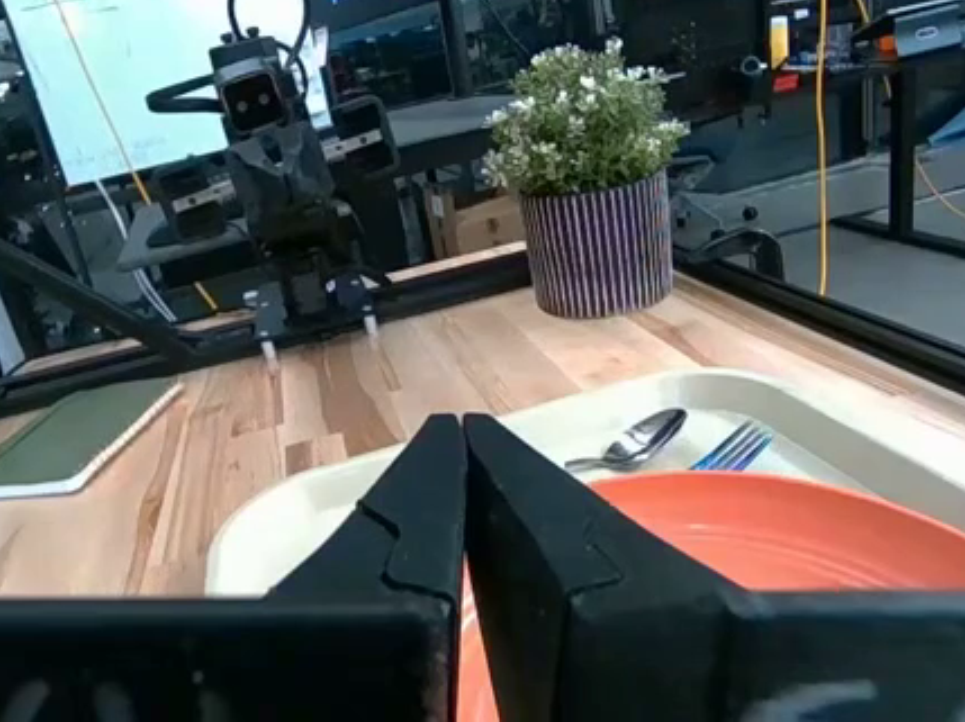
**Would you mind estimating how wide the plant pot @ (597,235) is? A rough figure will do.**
13 centimeters

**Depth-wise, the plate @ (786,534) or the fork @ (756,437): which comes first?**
The plate

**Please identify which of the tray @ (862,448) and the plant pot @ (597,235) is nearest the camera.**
The tray

